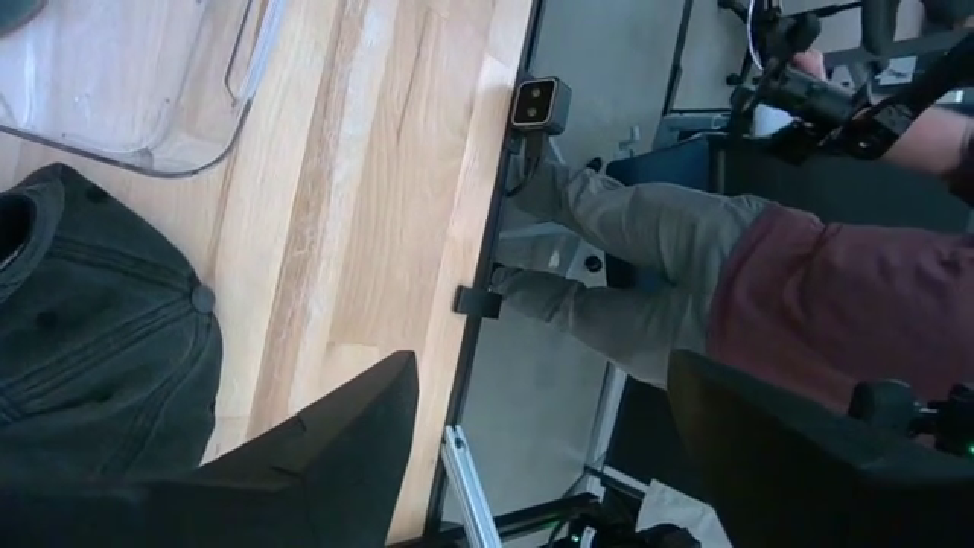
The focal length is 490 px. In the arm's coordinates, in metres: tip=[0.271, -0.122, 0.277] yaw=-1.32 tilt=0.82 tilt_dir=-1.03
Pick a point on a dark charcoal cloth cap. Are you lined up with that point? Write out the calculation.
Dark charcoal cloth cap: at (99, 343)
Where the gripper would land if lowered straight down: (191, 267)
Error right in the picture ≈ -0.048 m
Error up in the picture ≈ -0.038 m
Picture right, in the arm's axes = (cos(yaw), sin(yaw)) = (cos(-1.32), sin(-1.32)) = (0.248, -0.969)
Picture up, in the arm's axes = (-sin(yaw), cos(yaw)) = (0.969, 0.248)
Move = error right · picture right + error up · picture up = -0.048 · (0.248, -0.969) + (-0.038) · (0.969, 0.248) = (-0.049, 0.037) m
Goal = tip + move = (0.271, -0.122) + (-0.049, 0.037) = (0.222, -0.085) m
Distance to move = √((-0.049)² + 0.037²) = 0.061 m
Lined up (within 0.02 m)? 0.061 ≥ 0.02, so no
